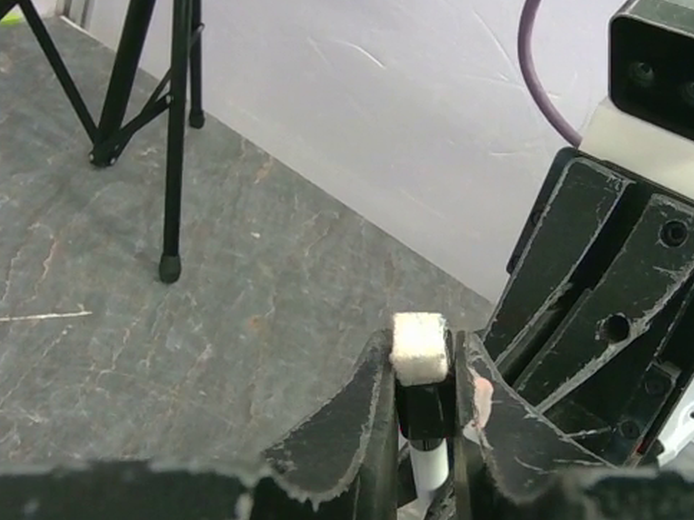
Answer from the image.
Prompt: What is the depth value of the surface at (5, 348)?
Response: 47.4 centimetres

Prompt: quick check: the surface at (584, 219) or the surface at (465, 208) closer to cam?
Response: the surface at (584, 219)

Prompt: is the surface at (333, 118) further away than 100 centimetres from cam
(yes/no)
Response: no

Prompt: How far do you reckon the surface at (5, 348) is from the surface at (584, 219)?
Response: 43.3 centimetres

